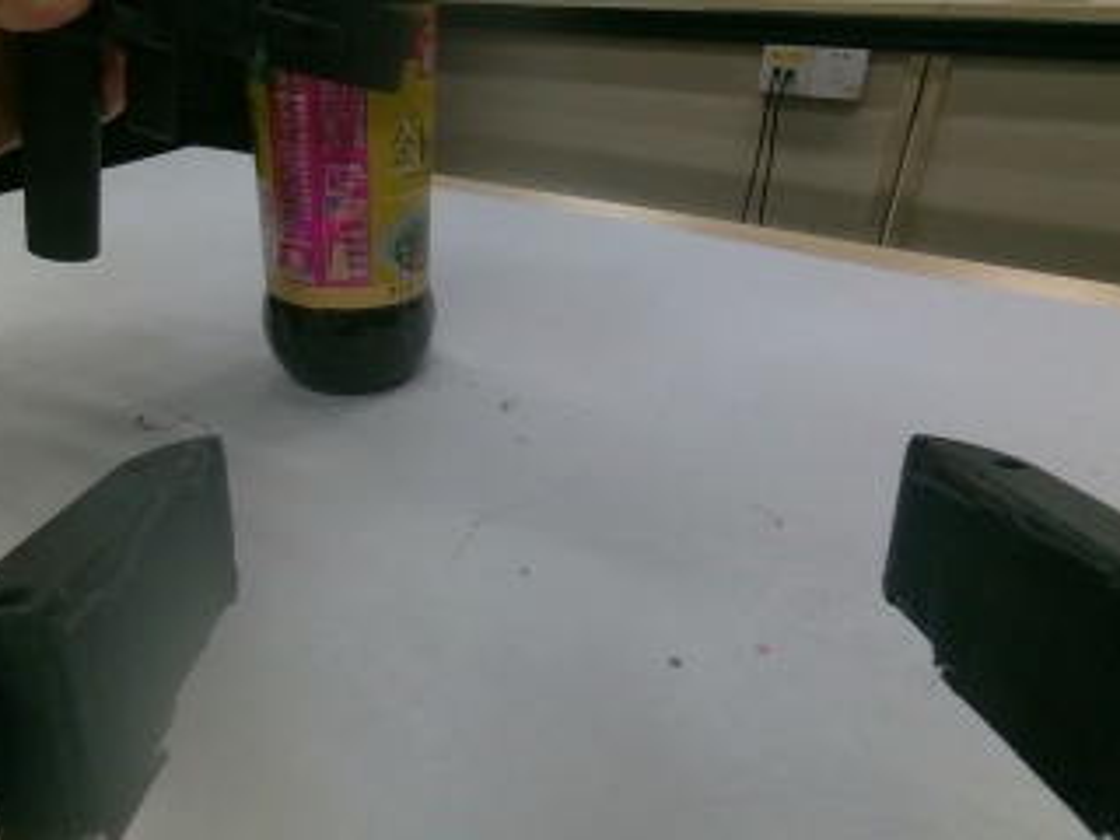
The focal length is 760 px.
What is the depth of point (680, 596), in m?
0.20
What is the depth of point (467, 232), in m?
0.45
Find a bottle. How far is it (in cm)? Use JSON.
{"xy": [341, 131], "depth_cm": 23.8}
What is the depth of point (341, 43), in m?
0.21
